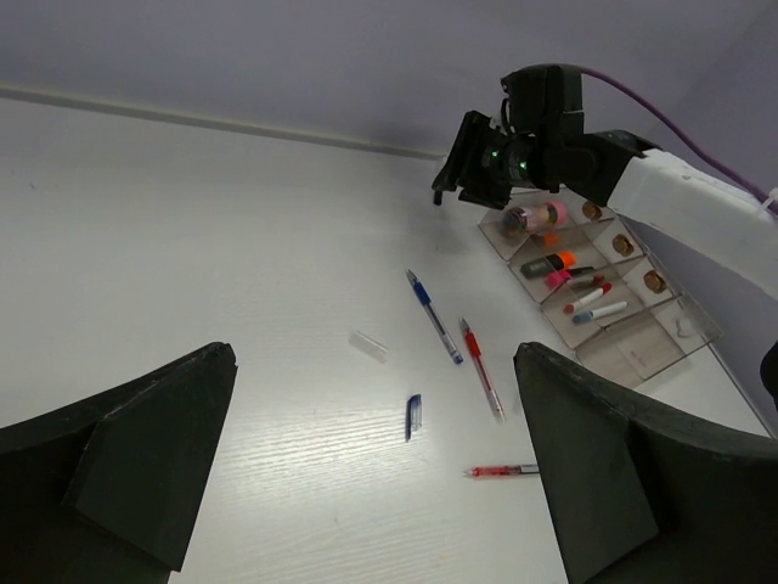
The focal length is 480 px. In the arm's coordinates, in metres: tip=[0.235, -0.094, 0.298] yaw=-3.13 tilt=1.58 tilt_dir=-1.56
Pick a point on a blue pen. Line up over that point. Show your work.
Blue pen: at (433, 316)
Going straight down, the gripper lands at: (248, 550)
Offset right in the image: about 0.168 m
Offset up in the image: about 0.266 m
Image right, in the arm's axes = (cos(yaw), sin(yaw)) = (cos(-3.13), sin(-3.13)) = (-1.000, -0.012)
Image up, in the arm's axes = (-sin(yaw), cos(yaw)) = (0.012, -1.000)
Move = offset right * image right + offset up * image up = 0.168 * (-1.000, -0.012) + 0.266 * (0.012, -1.000) = (-0.165, -0.268) m
Target = tip + move = (0.235, -0.094) + (-0.165, -0.268) = (0.070, -0.362) m
Length of the move = sqrt((-0.165)^2 + (-0.268)^2) = 0.315 m
Lined up before the move (within 0.02 m)? 0.315 >= 0.02, so no
